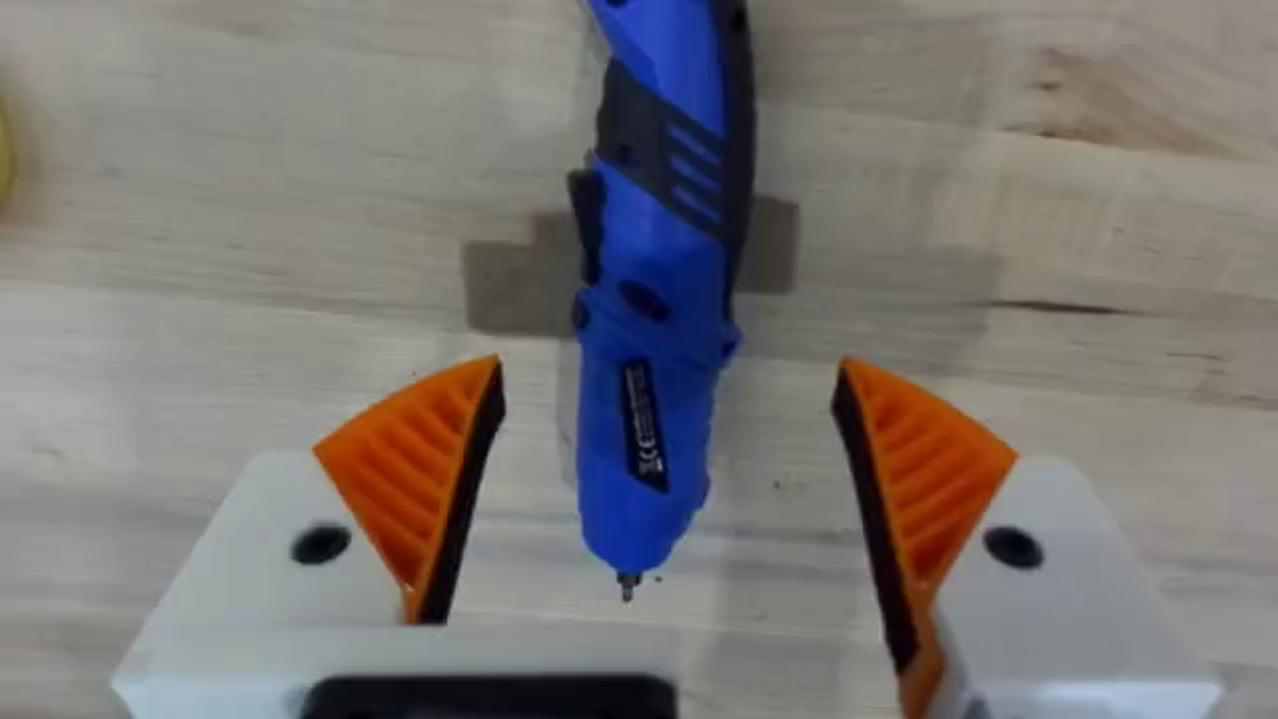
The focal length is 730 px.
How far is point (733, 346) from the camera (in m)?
0.243
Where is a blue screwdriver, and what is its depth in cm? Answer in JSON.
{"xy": [663, 182], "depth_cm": 20.8}
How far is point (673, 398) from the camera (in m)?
0.236
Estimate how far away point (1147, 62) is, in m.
0.230
